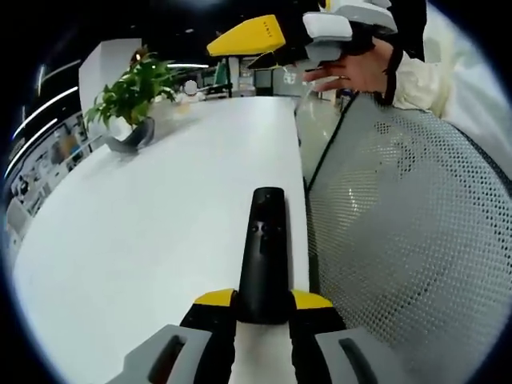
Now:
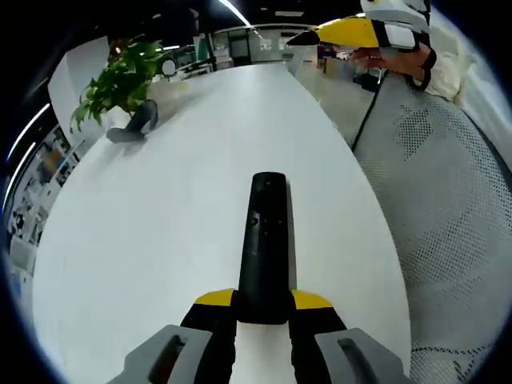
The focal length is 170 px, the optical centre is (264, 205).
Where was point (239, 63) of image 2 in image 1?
[261, 93]
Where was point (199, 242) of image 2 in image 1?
[128, 249]
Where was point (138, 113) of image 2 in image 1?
[138, 127]
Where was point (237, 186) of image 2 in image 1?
[172, 211]
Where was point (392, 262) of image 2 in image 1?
hidden
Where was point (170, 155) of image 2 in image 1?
[145, 173]
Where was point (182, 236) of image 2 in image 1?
[121, 241]
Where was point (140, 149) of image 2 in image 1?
[130, 161]
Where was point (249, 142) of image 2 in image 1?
[205, 172]
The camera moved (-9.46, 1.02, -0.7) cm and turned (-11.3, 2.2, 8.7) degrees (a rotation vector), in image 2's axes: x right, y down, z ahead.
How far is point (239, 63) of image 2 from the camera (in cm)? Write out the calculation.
In image 1: (261, 93)
Lens distortion: too large to triangulate
Estimated depth: about 367.4 cm
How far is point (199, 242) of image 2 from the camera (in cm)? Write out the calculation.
In image 1: (128, 249)
Lens distortion: too large to triangulate
Estimated depth: about 16.0 cm
